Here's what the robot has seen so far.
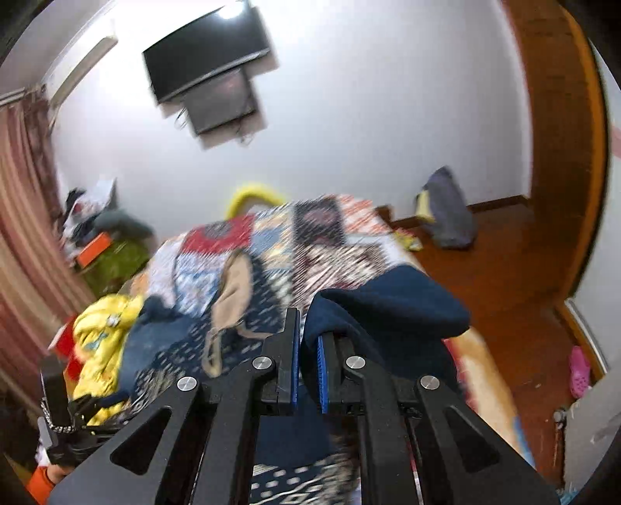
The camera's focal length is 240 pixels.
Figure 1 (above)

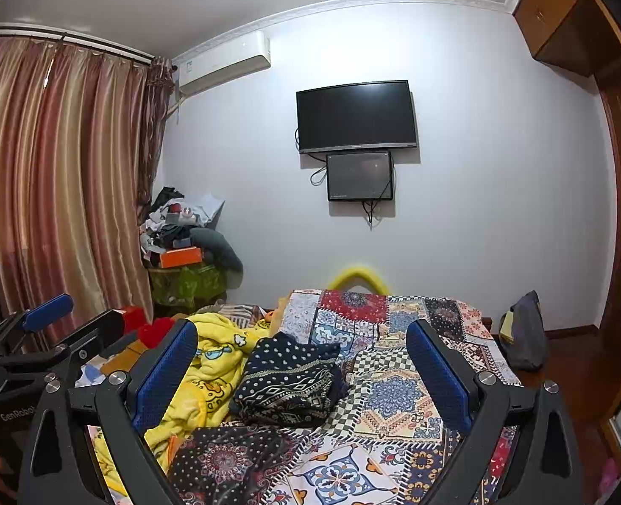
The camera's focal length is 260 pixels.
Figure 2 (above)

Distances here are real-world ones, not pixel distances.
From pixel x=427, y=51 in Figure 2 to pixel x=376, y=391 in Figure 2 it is 1.89 metres.
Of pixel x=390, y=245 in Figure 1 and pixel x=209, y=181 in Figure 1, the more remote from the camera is pixel x=209, y=181 in Figure 1.
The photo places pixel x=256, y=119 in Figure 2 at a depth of 1.68 metres.
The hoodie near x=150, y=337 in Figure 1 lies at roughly 0.51 metres from the camera.
